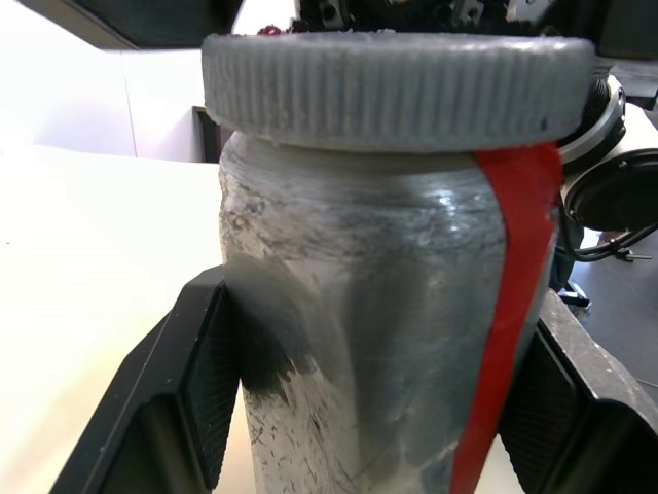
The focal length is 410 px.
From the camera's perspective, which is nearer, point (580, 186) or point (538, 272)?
point (538, 272)

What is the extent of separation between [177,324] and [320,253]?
29mm

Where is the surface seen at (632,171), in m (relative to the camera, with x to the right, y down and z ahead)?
(0.178, -0.045, 0.235)

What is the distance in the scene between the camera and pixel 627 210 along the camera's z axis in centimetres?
25.5

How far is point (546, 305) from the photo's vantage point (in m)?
0.072

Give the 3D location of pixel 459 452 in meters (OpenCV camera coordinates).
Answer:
(0.022, 0.035, 0.068)

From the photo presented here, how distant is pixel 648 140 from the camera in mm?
230

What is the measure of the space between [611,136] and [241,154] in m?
0.252

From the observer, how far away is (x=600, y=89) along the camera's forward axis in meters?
0.220

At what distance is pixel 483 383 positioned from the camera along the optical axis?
0.206 feet

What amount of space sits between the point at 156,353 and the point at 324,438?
31 millimetres

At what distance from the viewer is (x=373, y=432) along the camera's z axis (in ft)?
0.208

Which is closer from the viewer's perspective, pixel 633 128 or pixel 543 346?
pixel 543 346

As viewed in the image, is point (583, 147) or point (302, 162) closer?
point (302, 162)

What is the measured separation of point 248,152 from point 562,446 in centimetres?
6.6

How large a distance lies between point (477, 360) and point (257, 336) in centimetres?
3.6

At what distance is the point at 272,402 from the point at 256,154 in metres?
0.044

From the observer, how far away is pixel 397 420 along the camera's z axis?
62 mm

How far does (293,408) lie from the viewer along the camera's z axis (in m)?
0.070

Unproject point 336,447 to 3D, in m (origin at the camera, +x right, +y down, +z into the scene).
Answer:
(0.001, 0.033, 0.067)

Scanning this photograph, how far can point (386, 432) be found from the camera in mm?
63
